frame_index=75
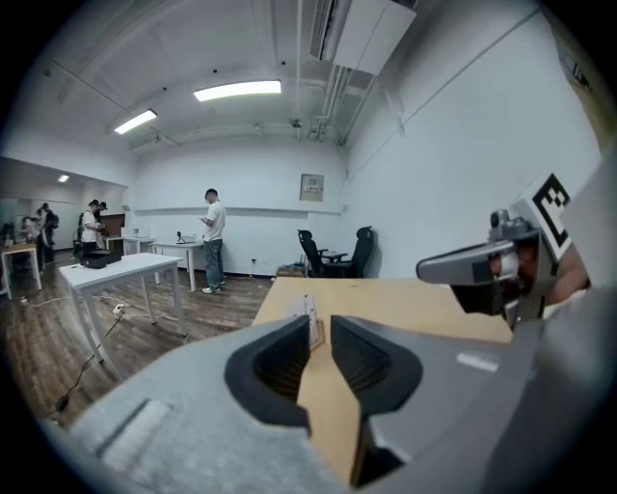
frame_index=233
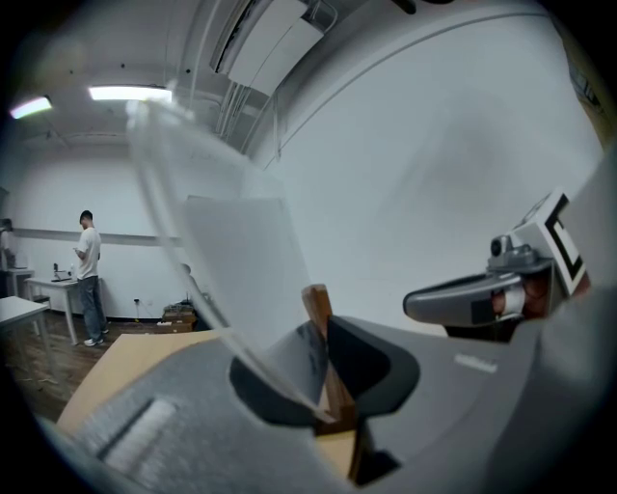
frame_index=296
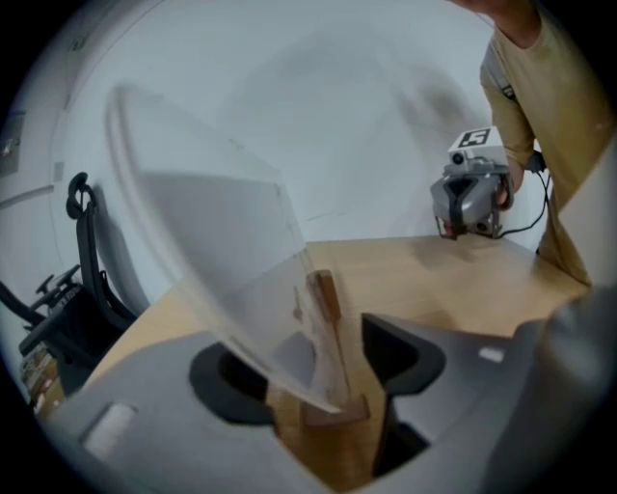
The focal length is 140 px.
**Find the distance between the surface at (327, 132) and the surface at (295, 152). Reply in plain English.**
Best guess: 0.10 m.

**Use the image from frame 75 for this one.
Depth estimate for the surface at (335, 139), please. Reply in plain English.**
Roughly 2.51 m from the viewpoint.

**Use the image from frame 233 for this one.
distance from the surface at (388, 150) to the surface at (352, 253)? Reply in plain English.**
Straight line: 0.44 m.

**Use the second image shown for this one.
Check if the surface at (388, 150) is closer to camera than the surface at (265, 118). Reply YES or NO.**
YES

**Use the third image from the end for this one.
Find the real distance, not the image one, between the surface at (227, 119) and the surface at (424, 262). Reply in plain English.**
About 3.46 m apart.

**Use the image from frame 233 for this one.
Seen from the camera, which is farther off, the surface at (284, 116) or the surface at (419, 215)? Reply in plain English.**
The surface at (284, 116), by depth.

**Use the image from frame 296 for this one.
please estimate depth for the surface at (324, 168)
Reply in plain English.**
Looks like 0.37 m.

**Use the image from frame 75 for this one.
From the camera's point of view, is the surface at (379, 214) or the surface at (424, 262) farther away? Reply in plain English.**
It's the surface at (379, 214).

